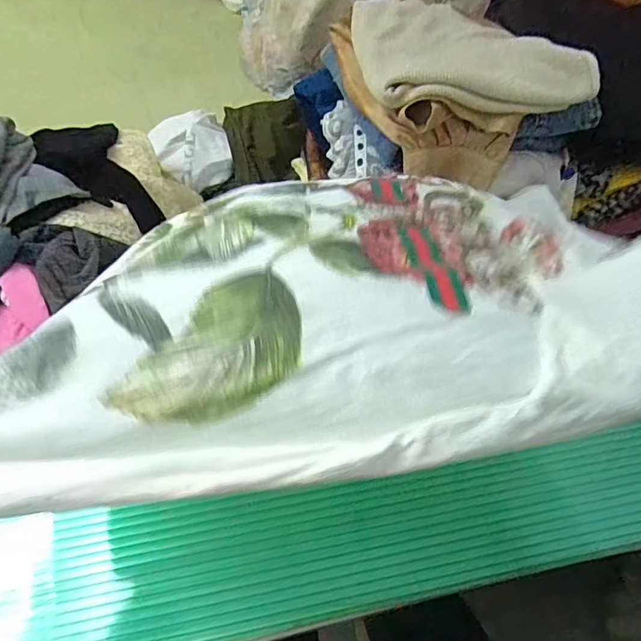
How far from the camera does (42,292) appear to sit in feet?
1.804

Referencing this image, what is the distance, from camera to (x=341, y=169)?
59.2 centimetres

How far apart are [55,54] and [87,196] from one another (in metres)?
0.840

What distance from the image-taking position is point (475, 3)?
82.8 centimetres

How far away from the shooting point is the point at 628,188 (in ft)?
2.135

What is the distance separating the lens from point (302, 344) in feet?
0.948

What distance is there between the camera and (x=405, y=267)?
32.8cm

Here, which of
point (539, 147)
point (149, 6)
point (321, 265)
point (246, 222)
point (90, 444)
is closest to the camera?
point (90, 444)

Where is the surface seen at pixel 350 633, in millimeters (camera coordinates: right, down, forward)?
(38, 403, 608)

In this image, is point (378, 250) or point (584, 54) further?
point (584, 54)

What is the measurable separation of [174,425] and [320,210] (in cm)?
19.7

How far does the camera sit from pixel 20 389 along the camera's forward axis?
10.60 inches

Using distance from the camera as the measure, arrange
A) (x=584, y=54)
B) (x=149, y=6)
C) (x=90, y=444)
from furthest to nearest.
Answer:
1. (x=149, y=6)
2. (x=584, y=54)
3. (x=90, y=444)

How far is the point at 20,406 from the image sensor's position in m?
0.267

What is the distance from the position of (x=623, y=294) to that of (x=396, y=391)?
0.198 meters

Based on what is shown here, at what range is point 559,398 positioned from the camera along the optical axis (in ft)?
0.906

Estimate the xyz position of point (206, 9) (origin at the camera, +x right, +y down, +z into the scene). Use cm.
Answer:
(-31.8, -86.8, 139.6)

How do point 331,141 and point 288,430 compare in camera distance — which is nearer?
point 288,430

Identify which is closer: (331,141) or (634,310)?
(634,310)

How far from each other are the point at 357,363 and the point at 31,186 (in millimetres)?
527

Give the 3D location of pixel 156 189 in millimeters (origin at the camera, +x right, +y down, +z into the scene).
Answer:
(-237, -188, 708)

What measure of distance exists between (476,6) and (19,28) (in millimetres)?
1162

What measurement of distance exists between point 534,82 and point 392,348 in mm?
402
